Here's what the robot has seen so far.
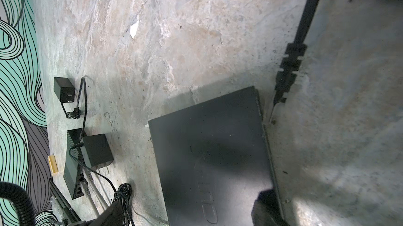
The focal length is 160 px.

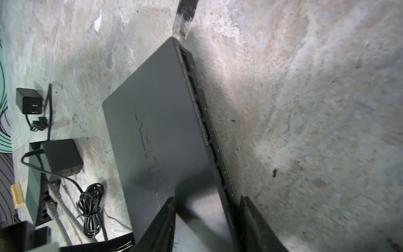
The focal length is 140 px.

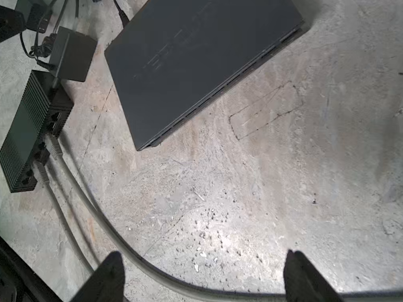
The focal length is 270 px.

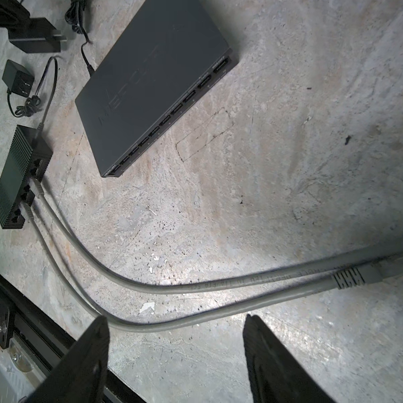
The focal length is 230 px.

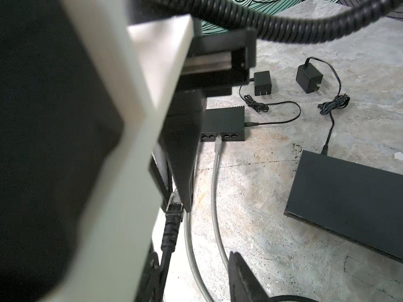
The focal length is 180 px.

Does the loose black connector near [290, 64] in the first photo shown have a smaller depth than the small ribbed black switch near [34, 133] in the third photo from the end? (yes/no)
Yes

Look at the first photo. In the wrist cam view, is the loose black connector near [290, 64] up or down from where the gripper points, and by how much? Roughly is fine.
7 centimeters up

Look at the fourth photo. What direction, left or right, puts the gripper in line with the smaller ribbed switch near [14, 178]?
Left

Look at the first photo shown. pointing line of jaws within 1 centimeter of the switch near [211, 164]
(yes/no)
No

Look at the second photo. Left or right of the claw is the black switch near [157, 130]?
Left

